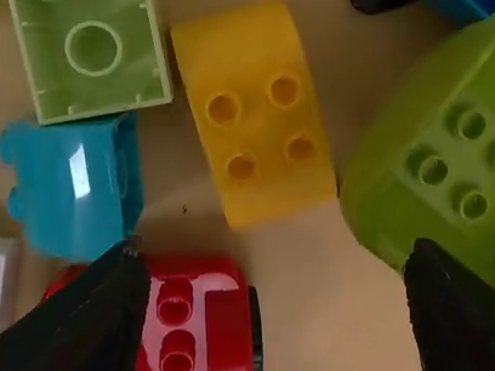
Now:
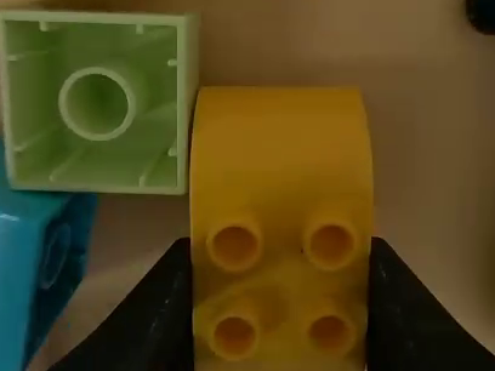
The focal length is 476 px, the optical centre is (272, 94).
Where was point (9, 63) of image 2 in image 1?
[22, 28]
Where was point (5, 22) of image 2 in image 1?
out of view
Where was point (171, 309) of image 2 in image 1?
on the gripper
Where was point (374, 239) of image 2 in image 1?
on the gripper
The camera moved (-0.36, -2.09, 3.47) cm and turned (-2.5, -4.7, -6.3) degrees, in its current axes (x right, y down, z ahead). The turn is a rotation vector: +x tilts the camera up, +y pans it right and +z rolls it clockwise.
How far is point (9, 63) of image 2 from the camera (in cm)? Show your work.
Same point in image 1: (22, 28)
Lens distortion: small
With the camera's turn undone = (22, 28) rotated by (2.5, 4.7, 6.3) degrees = (77, -15)
Disparity in y = -15 - 63 = -78 px
Pixels from centre = -15 - 94 = -109 px
Depth = (focal length × move down - pixels from centre × move ahead) / disparity = (476 × (-2.09) - (-109) × 3.47) / (-78) = (-994.84 - (-378.23)) / (-78) = -616.61 / (-78) = 7.9 cm
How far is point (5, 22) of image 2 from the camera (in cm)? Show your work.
Same point in image 1: out of view, so can't triangulate
Estimated depth ≈ 7.7 cm
